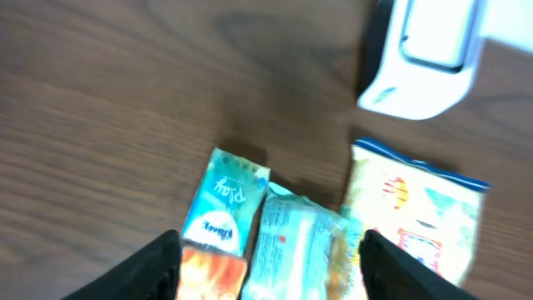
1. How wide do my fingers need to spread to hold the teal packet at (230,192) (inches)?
1.9
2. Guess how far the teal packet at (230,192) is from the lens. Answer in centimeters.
21.6
